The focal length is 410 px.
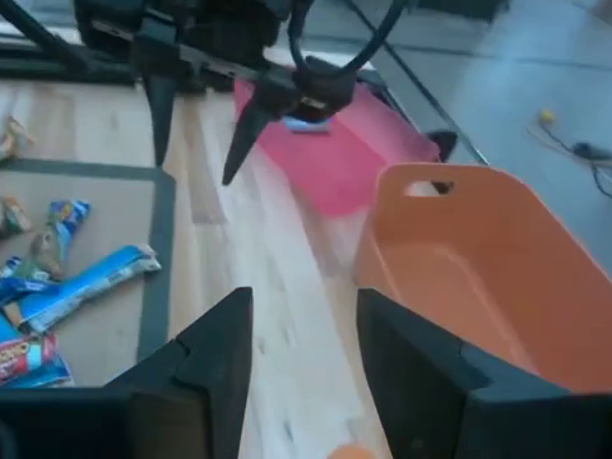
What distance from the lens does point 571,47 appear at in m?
4.383

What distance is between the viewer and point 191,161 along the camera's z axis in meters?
0.529

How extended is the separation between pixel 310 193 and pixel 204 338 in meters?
0.460

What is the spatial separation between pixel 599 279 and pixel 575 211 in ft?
7.748

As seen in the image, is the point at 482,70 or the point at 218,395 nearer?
the point at 218,395

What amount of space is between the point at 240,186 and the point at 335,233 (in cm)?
13.4

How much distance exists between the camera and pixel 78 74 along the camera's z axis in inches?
22.65

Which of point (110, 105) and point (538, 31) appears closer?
point (110, 105)

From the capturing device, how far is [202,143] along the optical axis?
559 millimetres

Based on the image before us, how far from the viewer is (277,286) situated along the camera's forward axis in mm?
432

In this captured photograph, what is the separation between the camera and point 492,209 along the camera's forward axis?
477 millimetres

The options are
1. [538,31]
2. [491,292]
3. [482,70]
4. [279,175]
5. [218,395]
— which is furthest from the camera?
[538,31]

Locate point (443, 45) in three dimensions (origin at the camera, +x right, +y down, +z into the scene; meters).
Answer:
(1.168, -1.589, 3.674)

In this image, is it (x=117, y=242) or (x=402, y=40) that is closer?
(x=117, y=242)

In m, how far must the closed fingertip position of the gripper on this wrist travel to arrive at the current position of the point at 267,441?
0.266

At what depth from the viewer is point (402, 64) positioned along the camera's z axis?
321.2 centimetres

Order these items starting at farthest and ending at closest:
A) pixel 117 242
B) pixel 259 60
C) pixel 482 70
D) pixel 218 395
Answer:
pixel 482 70, pixel 117 242, pixel 259 60, pixel 218 395

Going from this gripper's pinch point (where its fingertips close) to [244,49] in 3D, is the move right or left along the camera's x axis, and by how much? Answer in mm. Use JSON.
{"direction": "left", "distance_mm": 42}

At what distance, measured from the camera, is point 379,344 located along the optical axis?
3.51 inches

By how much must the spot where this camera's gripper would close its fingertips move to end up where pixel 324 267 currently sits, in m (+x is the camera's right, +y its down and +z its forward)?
(0.019, 0.023, 0.357)

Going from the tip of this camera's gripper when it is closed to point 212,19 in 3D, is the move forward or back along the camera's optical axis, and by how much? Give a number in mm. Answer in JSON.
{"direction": "forward", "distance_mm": 152}

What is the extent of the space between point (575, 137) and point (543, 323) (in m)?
3.172

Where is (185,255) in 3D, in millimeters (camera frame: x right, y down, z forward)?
(-128, 28, 426)

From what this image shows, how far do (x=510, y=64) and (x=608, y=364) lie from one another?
3983mm

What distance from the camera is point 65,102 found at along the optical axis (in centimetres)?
54.4

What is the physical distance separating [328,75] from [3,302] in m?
0.322

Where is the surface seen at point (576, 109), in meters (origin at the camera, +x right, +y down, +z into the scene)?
(2.090, -0.936, 3.399)
